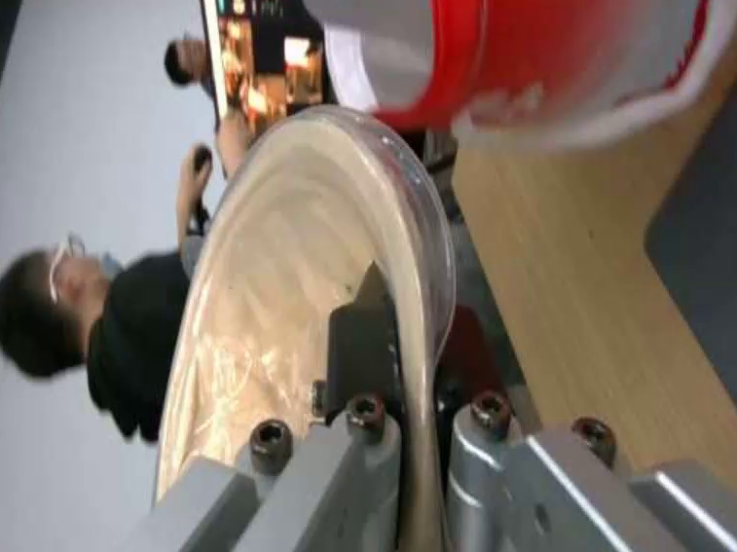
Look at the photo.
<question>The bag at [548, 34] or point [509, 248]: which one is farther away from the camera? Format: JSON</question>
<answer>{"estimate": "point [509, 248]"}</answer>
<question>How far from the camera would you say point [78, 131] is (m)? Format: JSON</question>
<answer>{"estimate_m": 3.458}</answer>
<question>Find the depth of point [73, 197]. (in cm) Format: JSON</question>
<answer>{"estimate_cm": 325.3}</answer>
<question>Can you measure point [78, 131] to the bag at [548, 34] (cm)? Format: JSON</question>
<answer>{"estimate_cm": 398.9}</answer>
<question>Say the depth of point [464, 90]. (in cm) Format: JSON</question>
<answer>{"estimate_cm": 24.6}</answer>
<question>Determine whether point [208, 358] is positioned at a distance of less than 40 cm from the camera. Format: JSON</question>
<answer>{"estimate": true}</answer>
